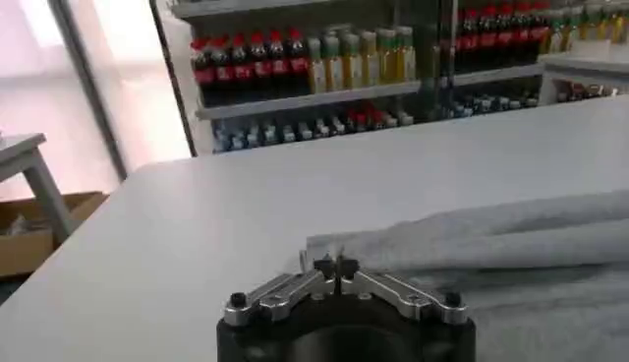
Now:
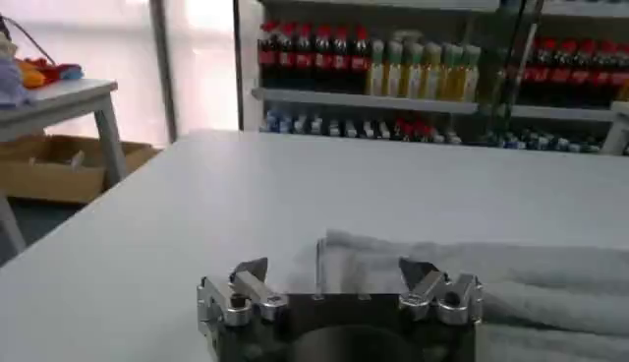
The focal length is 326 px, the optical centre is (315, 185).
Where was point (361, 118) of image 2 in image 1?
[313, 117]
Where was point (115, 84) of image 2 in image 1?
[42, 135]
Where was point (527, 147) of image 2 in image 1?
[474, 112]
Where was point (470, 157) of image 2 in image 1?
[430, 133]
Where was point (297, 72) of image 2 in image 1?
[238, 84]
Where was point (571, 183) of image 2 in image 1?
[529, 137]
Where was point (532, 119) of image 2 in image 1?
[473, 85]
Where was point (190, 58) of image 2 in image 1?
[122, 92]
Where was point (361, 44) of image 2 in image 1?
[297, 45]
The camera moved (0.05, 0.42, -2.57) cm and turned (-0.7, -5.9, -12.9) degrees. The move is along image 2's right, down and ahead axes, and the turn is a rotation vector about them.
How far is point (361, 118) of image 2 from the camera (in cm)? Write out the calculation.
In image 1: (313, 117)
Lens distortion: small
Without the rotation = (313, 117) rotated by (0.7, 5.9, 12.9) degrees = (362, 117)
Parallax in x = 362 - 361 = 1 px, too small to triangulate
Depth by eye ≈ 152.6 cm
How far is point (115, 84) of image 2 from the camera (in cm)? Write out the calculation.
In image 1: (42, 135)
Lens distortion: small
Without the rotation = (42, 135) rotated by (0.7, 5.9, 12.9) degrees = (110, 83)
Parallax in x = 110 - 115 = -5 px, too small to triangulate
Depth by eye ≈ 95.8 cm
